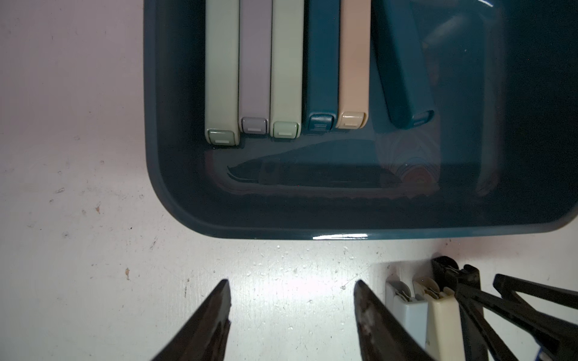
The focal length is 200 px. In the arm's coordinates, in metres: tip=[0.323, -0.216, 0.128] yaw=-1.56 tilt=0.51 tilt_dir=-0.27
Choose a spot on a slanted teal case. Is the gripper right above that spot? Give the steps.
Slanted teal case: pixel (403, 68)
Spot straight below the gripper: (272, 232)
Offset right in the image ≈ 0.120 m
Offset up in the image ≈ 0.148 m
Image right, in the arm's axes = (cos(yaw), sin(yaw)) = (cos(-1.56), sin(-1.56)) = (0.011, -1.000)
Image up, in the arm's axes = (-sin(yaw), cos(yaw)) = (1.000, 0.011)
Move = offset right * image right + offset up * image up = 0.120 * (0.011, -1.000) + 0.148 * (1.000, 0.011) = (0.149, -0.118) m
Target = tip + move = (0.323, -0.216) + (0.149, -0.118) = (0.472, -0.334) m
Length of the move = sqrt(0.149^2 + (-0.118)^2) = 0.190 m
Lined up (within 0.02 m)? 0.190 >= 0.02, so no
